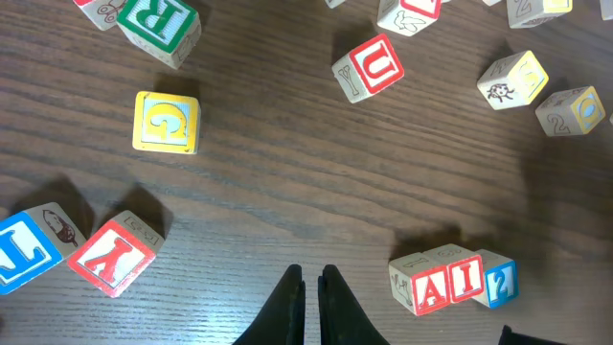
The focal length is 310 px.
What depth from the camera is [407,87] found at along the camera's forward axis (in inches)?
9.23

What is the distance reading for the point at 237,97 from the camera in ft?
0.655

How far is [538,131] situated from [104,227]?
0.336 m

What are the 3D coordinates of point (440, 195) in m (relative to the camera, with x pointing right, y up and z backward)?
(0.105, -0.018, -0.247)

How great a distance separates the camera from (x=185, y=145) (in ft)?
0.539

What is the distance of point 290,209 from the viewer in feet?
0.700

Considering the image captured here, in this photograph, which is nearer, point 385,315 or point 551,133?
point 385,315

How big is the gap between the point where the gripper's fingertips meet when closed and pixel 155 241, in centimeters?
11.9

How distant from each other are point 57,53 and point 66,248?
0.352 ft

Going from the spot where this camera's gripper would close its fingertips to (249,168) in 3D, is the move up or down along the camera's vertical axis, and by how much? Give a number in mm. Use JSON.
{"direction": "up", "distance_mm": 37}

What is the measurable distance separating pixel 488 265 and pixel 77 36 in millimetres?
310

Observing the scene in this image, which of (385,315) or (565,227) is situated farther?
(565,227)

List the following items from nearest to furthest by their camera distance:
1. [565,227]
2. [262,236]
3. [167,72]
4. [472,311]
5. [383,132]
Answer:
[167,72] < [262,236] < [383,132] < [472,311] < [565,227]

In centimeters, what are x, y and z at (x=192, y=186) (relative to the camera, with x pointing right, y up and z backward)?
(-7.3, -0.8, -19.5)

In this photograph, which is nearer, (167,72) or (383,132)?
(167,72)

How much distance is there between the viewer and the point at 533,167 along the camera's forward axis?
10.78 inches

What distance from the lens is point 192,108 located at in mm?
165

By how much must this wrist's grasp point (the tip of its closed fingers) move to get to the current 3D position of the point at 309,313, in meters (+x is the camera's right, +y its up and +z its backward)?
(0.002, -0.067, -0.126)

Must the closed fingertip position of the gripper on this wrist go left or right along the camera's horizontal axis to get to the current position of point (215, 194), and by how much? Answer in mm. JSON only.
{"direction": "left", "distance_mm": 58}

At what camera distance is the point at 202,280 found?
0.199 metres

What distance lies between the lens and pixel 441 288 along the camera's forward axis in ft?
0.708

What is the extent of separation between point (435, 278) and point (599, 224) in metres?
0.217

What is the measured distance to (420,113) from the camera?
23.9 centimetres

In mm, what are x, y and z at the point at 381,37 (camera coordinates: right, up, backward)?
(45, 84, -193)

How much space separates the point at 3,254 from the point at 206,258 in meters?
0.096

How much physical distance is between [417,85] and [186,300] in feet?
0.727

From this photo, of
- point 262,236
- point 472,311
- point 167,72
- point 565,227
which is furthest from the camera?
point 565,227
